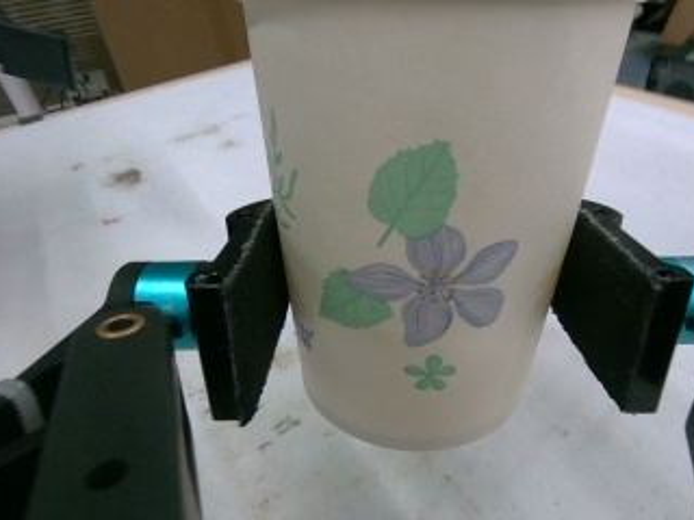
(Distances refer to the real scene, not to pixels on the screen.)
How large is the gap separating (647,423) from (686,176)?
0.580 ft

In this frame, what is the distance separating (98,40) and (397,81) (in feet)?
7.97

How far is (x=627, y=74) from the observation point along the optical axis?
2077mm

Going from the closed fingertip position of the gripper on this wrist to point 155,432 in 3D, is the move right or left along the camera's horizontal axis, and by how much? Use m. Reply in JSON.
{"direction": "left", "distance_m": 0.037}

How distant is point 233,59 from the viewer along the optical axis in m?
1.74

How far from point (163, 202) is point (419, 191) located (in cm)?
26.4

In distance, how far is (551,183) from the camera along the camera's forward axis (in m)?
0.07

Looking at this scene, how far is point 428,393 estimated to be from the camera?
0.09m

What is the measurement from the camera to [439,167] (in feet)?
0.21

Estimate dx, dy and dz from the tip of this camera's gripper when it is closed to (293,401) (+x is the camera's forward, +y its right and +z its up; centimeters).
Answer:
(6.1, -3.6, -4.5)

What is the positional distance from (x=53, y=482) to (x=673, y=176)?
309mm

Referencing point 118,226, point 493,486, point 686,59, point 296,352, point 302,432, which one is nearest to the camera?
point 493,486

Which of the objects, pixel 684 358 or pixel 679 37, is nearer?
pixel 684 358

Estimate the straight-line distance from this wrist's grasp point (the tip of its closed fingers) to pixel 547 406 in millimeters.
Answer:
82

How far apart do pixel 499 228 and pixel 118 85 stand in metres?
2.28

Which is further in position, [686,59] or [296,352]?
[686,59]

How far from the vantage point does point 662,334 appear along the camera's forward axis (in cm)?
6.6

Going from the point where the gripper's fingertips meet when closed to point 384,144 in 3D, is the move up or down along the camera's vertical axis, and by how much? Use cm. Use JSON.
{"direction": "up", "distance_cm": 2.2}

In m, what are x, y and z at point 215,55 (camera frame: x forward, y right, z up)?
(1.708, -0.463, 0.731)

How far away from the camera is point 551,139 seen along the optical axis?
2.54 inches

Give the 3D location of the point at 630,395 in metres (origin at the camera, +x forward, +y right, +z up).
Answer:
(0.071, 0.044, -0.021)

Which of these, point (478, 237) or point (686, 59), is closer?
point (478, 237)

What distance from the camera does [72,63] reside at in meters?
0.22

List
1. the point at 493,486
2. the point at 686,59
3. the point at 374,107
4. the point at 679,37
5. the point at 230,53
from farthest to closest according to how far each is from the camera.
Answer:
1. the point at 679,37
2. the point at 230,53
3. the point at 686,59
4. the point at 493,486
5. the point at 374,107

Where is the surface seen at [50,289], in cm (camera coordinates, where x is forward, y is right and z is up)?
(24.2, -14.5, -1.4)

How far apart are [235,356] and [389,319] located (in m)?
0.03

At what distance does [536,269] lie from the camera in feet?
0.26
